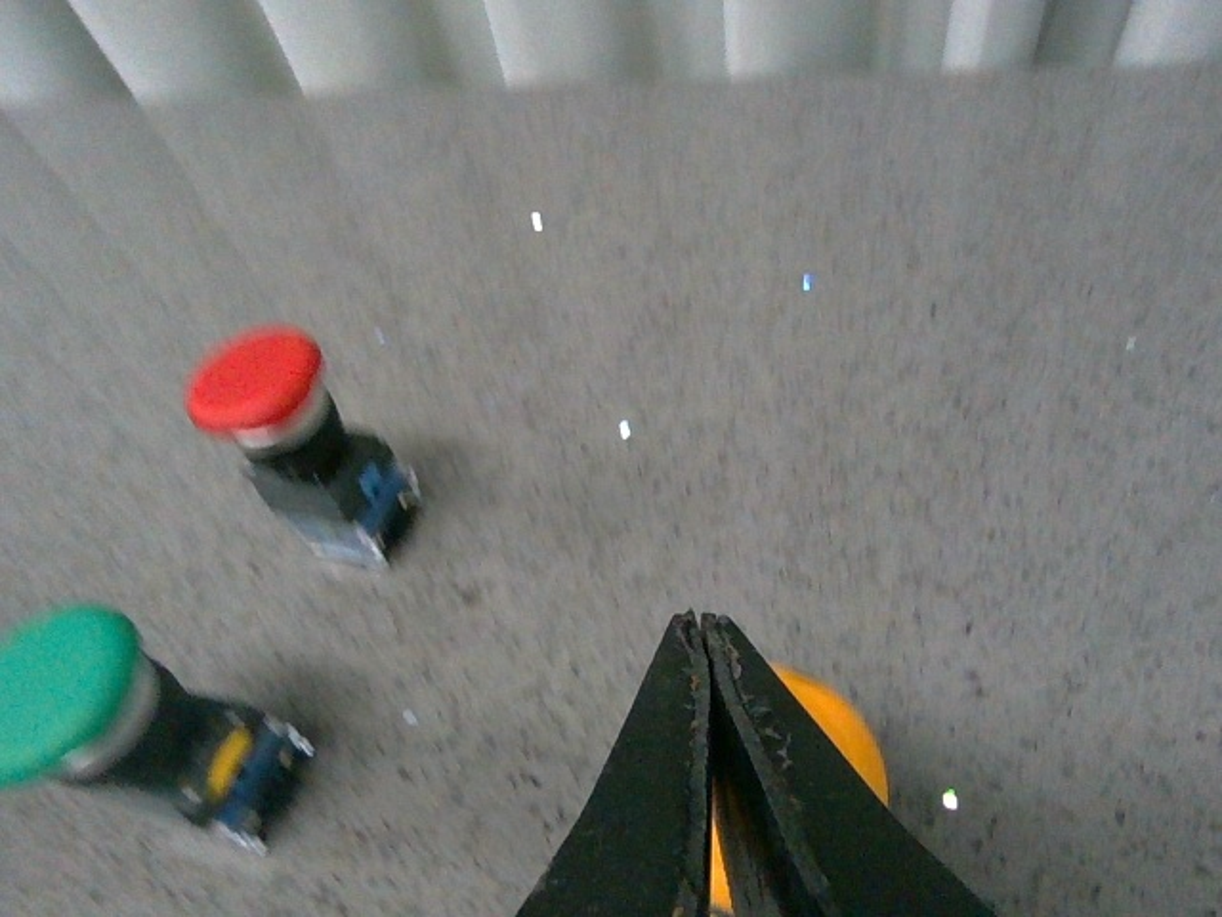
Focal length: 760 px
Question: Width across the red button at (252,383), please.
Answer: 3.7 cm.

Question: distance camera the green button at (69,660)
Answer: 15.6 cm.

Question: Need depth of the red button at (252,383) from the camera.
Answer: 20.4 cm.

